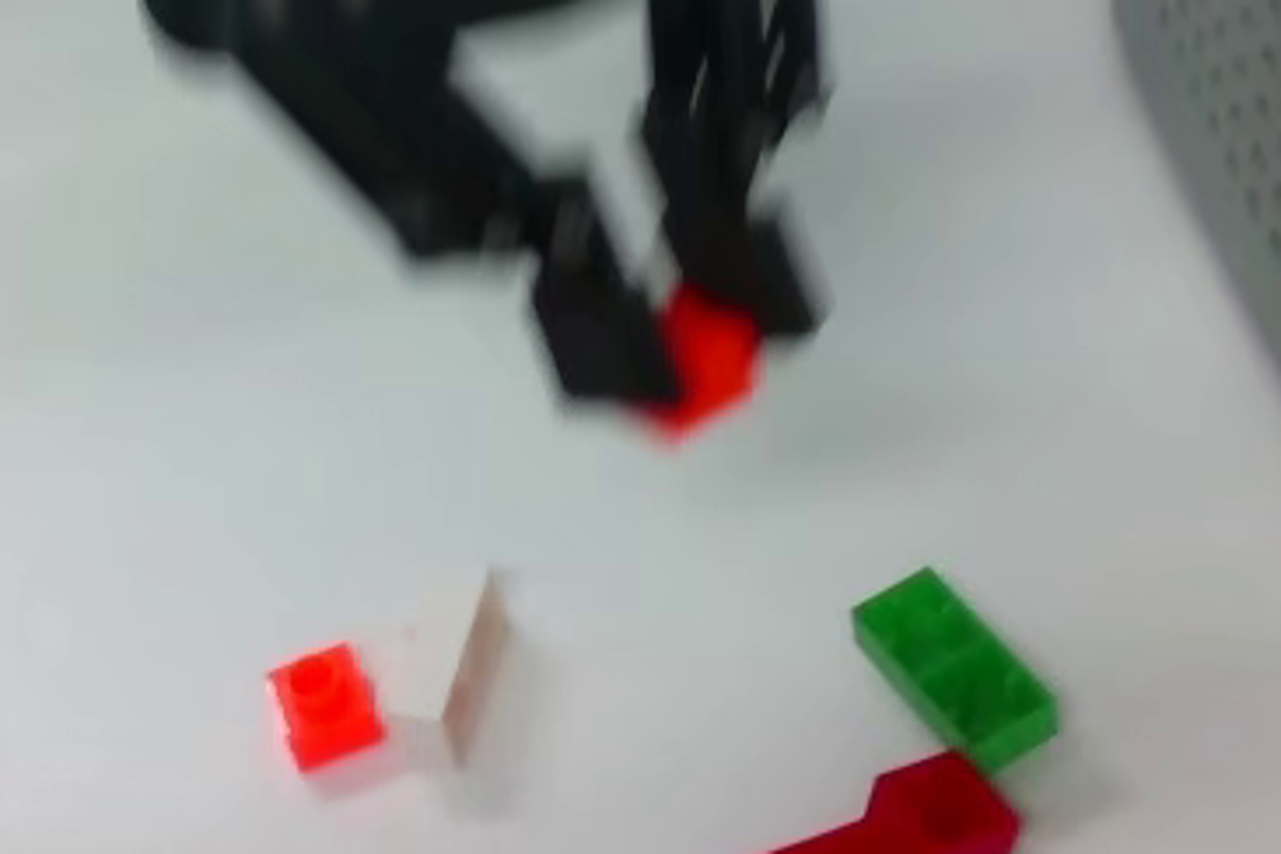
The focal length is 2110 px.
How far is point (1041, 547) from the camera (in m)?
0.35
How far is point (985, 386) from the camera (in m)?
0.38
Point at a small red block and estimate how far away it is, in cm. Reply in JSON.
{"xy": [327, 701], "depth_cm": 34.6}
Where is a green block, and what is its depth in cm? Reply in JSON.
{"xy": [932, 649], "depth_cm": 33.1}
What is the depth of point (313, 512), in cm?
39.0
